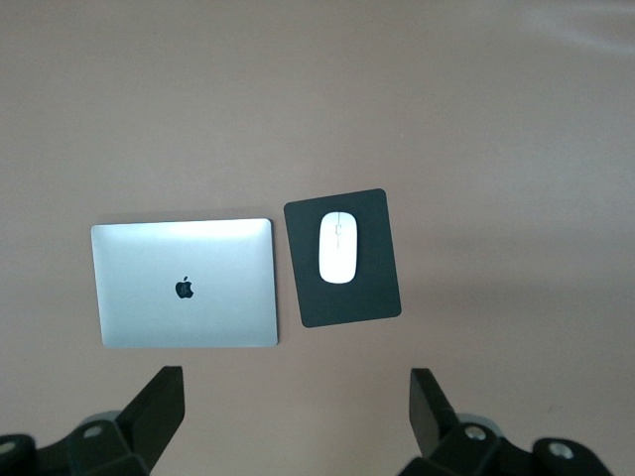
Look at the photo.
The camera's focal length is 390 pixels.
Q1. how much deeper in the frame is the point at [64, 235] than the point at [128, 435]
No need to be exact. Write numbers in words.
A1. Five hundred twenty-eight millimetres.

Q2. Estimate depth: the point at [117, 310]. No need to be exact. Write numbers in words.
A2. Six hundred forty-one millimetres.

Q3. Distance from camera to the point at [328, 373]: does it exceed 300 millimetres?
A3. Yes.

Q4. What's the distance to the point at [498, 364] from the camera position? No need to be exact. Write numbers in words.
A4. Six hundred twenty-one millimetres.

